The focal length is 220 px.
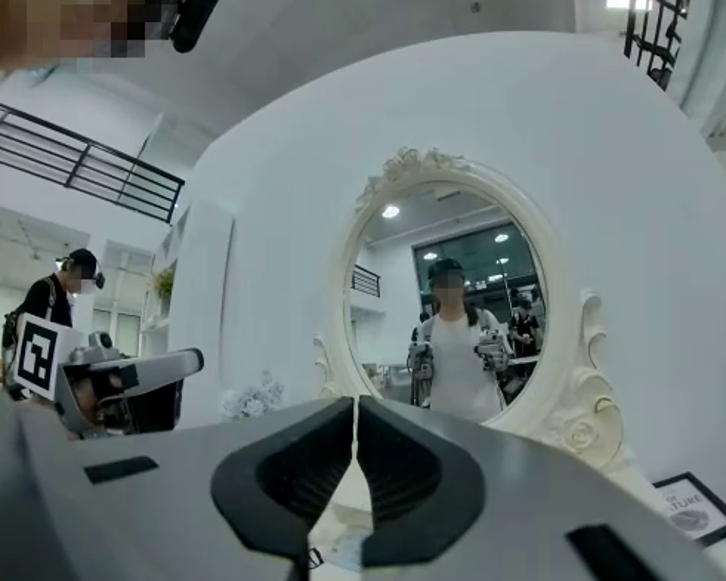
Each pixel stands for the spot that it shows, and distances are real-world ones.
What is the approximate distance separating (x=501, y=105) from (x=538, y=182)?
277 mm

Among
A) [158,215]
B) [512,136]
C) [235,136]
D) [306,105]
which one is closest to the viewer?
[512,136]

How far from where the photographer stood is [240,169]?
1.25 metres

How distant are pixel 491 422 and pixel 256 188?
128.4 centimetres

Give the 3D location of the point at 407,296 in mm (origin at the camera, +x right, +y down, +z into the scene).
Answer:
(106, 14, 525)

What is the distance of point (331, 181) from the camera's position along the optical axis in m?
0.70

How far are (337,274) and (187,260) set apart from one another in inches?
30.93

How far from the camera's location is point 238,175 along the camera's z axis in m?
1.24

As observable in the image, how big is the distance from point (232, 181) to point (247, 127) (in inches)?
24.98

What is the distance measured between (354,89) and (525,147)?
2.627ft

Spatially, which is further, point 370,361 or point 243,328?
point 243,328

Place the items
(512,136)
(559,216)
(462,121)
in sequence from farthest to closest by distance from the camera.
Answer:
(462,121) → (512,136) → (559,216)

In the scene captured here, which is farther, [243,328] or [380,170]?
[243,328]

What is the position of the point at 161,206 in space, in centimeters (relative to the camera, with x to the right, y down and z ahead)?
(-279.6, -116.6, 236.5)

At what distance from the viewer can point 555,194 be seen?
0.34 metres

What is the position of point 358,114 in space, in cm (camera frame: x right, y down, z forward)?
(-1.6, -66.5, 71.4)

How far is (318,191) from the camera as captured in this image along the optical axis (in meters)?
0.73

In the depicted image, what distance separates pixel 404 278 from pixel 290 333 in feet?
1.28

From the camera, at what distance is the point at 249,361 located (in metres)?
0.78

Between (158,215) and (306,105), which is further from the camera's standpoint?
(158,215)

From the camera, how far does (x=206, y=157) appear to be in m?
2.08

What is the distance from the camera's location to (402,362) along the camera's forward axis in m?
0.50

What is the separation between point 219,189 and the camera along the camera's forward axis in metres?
1.40
